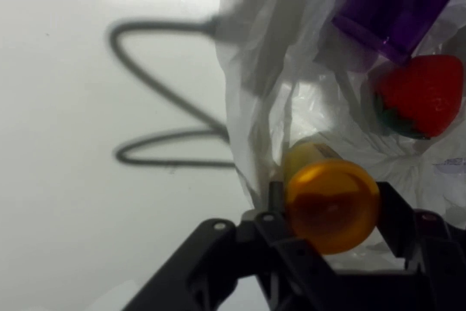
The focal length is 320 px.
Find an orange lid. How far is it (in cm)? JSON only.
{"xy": [333, 195], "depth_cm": 15.5}
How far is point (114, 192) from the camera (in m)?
0.231
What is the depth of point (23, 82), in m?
0.193
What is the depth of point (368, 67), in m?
0.194
